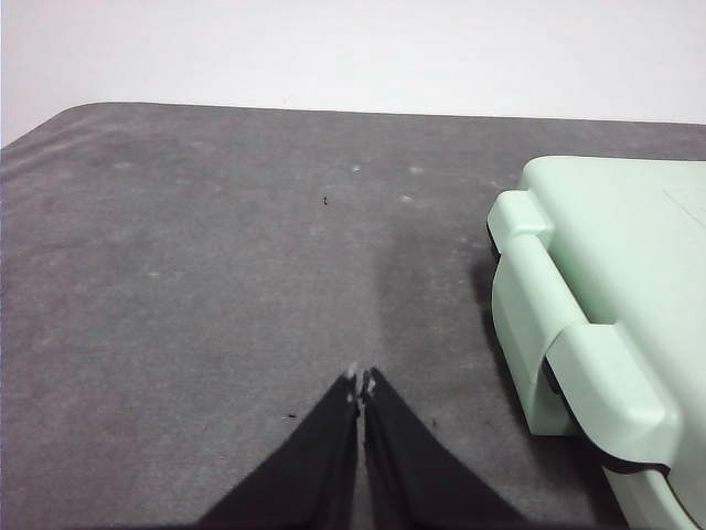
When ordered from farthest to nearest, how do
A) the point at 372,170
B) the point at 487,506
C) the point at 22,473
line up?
the point at 372,170, the point at 22,473, the point at 487,506

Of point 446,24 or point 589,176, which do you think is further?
point 446,24

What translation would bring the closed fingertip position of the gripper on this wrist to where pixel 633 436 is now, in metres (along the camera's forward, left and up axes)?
(0.044, -0.089, -0.027)

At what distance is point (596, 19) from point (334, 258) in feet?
1.677

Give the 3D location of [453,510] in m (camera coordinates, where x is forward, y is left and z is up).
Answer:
(0.067, -0.012, -0.033)

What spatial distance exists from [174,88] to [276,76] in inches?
5.31

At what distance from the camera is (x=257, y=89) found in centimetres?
66.9

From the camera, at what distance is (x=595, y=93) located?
2.245 feet

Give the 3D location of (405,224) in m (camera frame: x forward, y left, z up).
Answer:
(0.423, -0.037, 0.034)

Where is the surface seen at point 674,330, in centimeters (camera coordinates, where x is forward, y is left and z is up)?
(18.5, -11.5, -2.4)

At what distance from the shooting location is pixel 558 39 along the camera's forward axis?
64.7 centimetres

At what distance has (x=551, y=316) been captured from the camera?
215mm

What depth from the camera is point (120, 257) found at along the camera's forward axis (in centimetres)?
36.3

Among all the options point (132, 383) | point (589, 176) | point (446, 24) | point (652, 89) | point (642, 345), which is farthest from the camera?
point (652, 89)

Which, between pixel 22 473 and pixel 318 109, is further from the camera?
pixel 318 109

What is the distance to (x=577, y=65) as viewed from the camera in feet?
2.181

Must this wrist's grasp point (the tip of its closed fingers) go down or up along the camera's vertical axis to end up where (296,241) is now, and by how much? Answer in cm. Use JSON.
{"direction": "up", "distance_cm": 4.9}

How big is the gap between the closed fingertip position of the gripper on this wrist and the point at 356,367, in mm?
160

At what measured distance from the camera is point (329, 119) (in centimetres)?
65.1

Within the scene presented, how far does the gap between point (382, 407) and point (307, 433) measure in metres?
0.016

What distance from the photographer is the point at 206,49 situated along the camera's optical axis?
2.102 feet

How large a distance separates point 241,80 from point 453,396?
54.6 cm

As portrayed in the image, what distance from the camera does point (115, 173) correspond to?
0.482 meters

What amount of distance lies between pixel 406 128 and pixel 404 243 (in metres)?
0.281

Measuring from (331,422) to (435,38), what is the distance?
0.645m

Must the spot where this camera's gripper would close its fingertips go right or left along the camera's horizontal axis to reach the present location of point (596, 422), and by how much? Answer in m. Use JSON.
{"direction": "right", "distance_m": 0.081}

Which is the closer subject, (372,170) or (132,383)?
(132,383)
